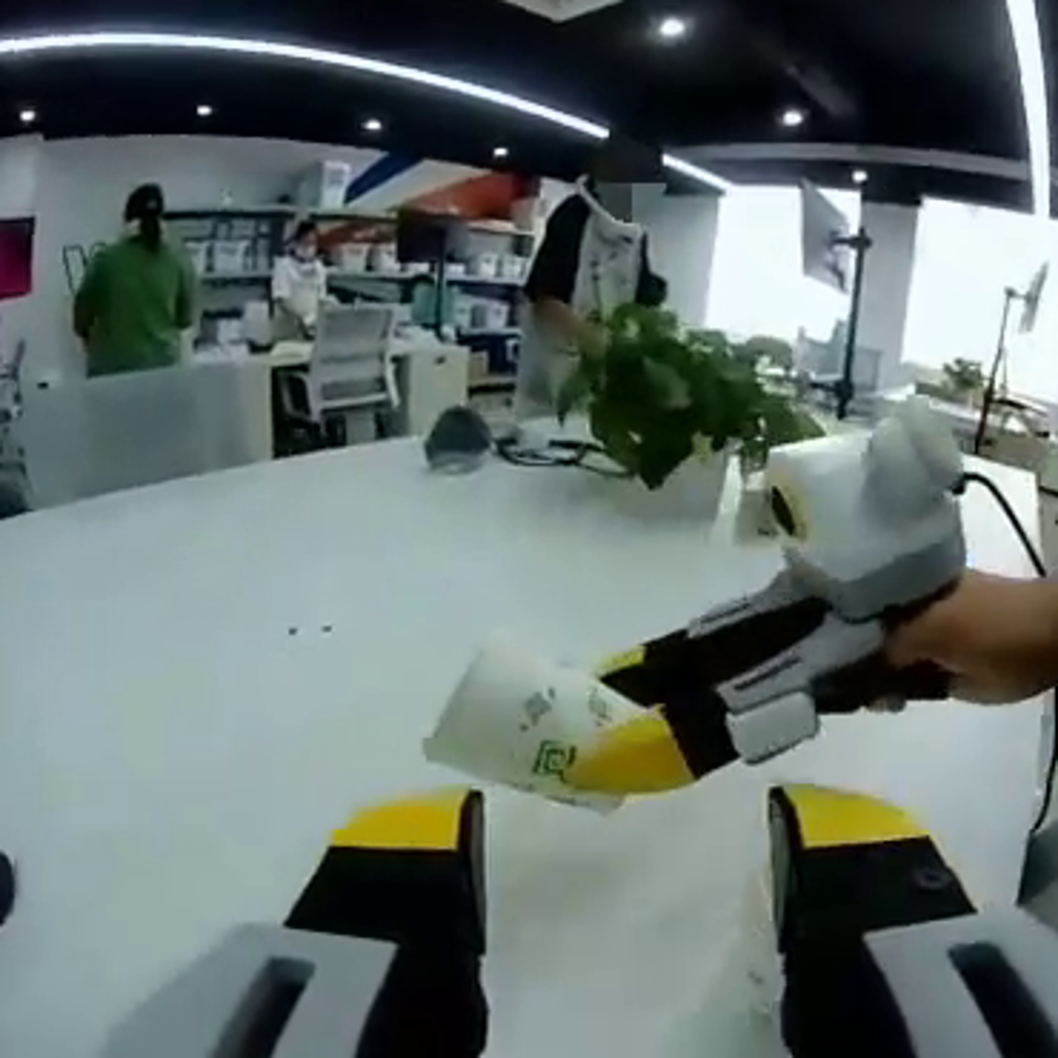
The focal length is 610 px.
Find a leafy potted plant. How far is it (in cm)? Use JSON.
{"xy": [676, 396], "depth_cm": 79.8}
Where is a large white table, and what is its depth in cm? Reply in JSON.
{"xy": [124, 650], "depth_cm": 42.1}
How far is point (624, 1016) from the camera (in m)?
0.223
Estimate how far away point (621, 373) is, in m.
0.835
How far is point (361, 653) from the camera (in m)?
0.501
